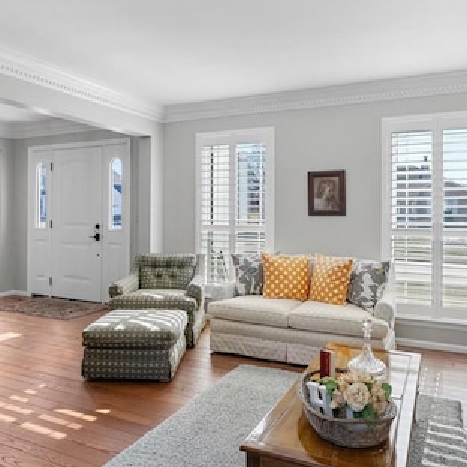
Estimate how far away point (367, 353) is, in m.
2.230
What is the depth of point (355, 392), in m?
1.671
